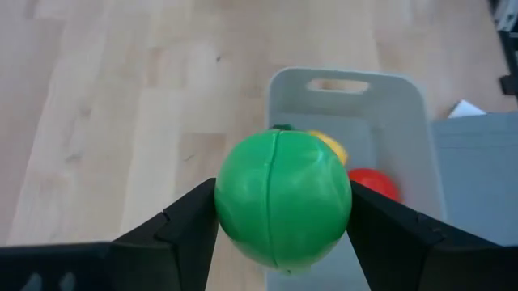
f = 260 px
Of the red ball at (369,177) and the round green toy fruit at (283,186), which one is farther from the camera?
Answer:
It's the red ball.
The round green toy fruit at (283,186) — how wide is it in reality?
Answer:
Roughly 0.045 m.
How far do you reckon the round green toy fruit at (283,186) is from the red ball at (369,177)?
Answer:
That's roughly 0.187 m.
